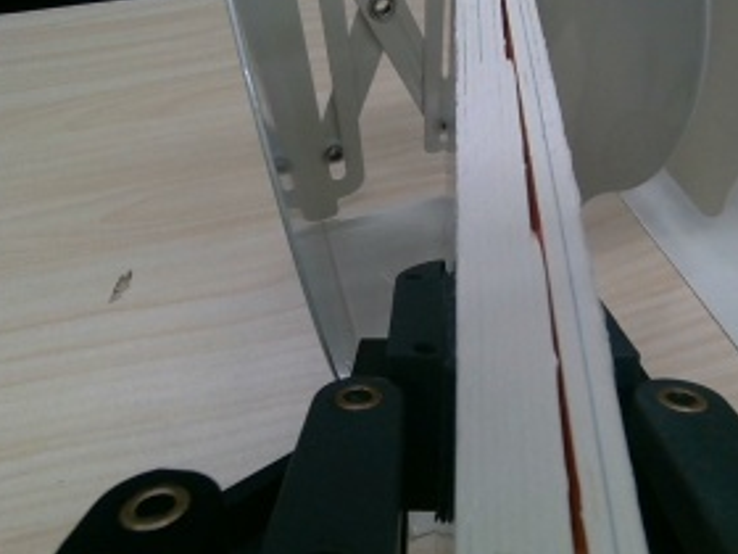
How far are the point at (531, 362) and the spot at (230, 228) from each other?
21.3 cm
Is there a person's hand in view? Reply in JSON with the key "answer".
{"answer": "no"}
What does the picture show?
A dark gripper is around a white, layered block that looks like the page edges of a book, with grey metal bookend-like parts on a light wooden surface.
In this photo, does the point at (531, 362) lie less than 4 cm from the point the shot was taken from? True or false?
false
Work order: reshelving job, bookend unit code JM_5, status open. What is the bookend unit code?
JM_5
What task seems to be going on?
Gripping a book
